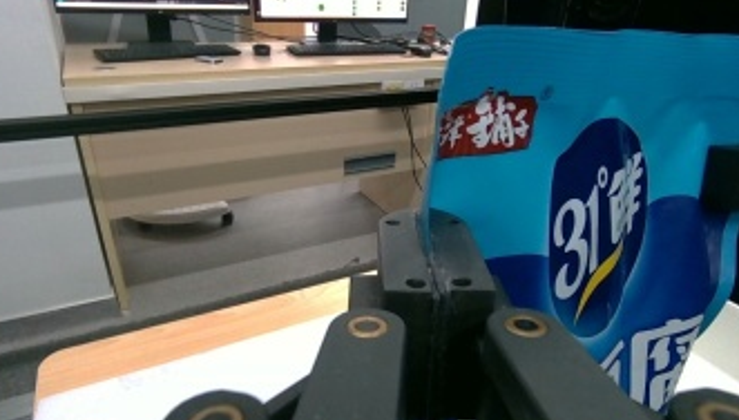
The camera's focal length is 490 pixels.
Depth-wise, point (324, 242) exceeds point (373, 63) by 36 centimetres.
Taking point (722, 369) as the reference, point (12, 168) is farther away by 71 centimetres.
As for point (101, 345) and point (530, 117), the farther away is point (101, 345).
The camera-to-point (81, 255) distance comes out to 140 centimetres.
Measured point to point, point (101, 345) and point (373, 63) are 129 centimetres apart.
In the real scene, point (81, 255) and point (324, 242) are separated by 88 centimetres, point to point.
